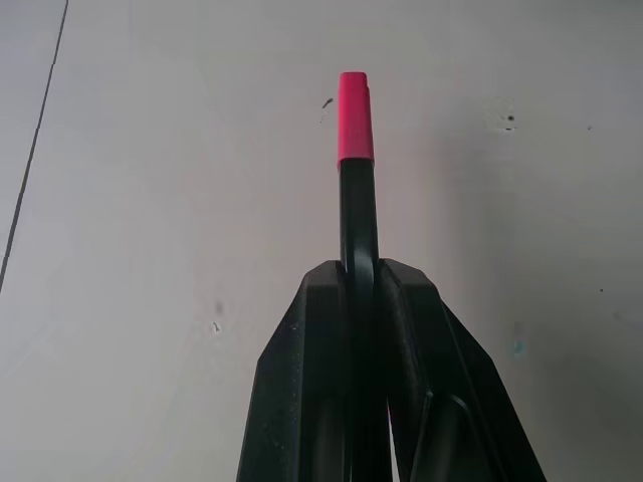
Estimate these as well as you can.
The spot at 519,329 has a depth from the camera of 5.0 inches.
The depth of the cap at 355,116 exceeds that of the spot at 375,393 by 1.2 inches.
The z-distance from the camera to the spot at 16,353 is 5.9 inches.
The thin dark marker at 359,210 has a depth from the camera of 3.8 inches.
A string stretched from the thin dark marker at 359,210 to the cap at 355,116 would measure 1.1 inches.
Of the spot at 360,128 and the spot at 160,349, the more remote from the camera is the spot at 160,349.
